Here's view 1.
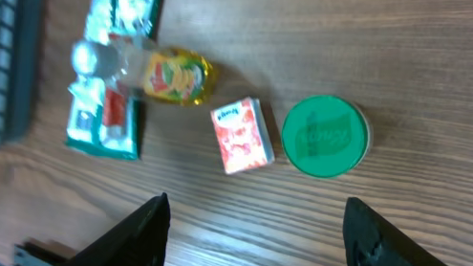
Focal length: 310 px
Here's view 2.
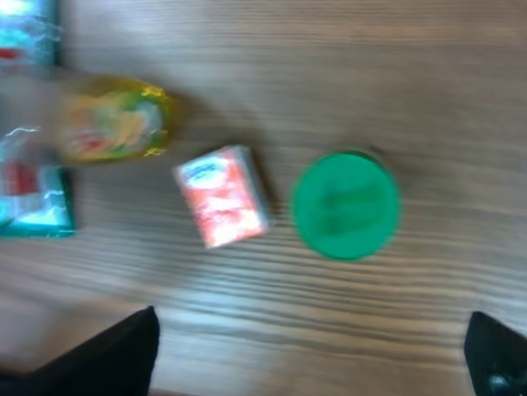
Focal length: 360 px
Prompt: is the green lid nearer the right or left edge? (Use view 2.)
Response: Right.

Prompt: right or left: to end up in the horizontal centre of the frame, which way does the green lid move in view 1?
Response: Left.

